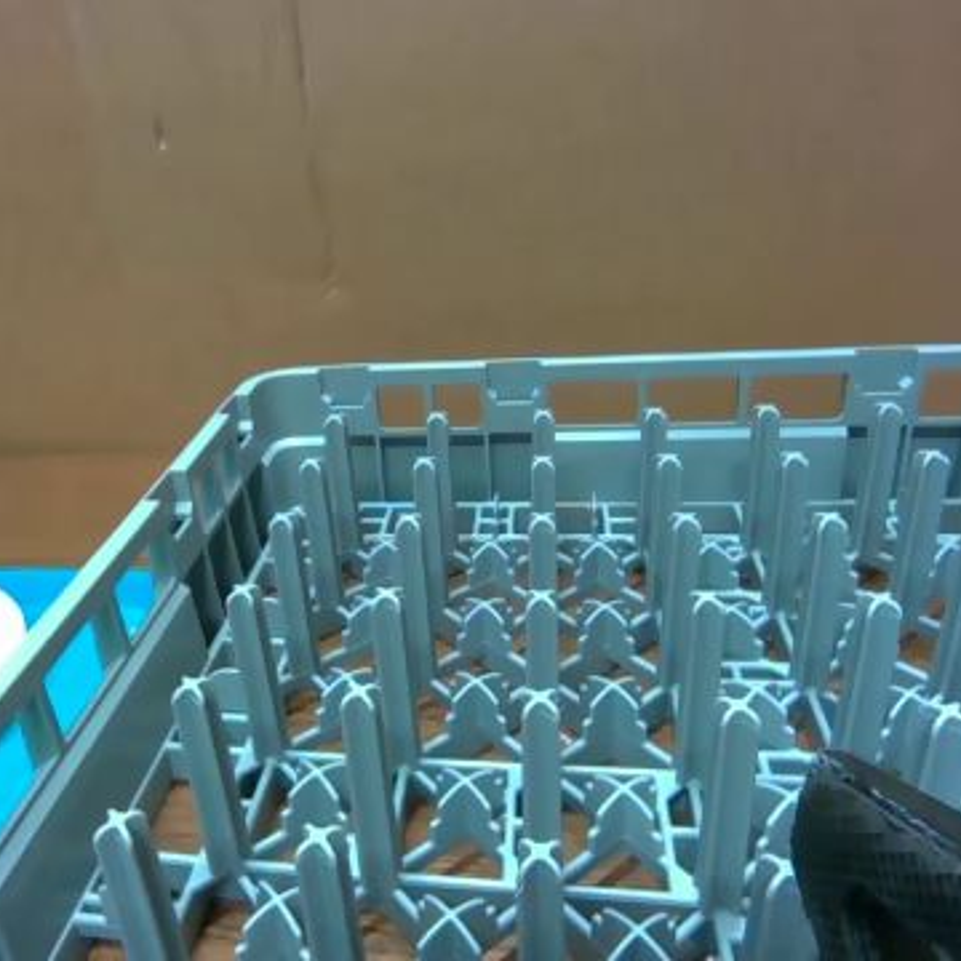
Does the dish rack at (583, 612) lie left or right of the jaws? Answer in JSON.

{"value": "right"}

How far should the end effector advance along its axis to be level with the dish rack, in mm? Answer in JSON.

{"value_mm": 279}

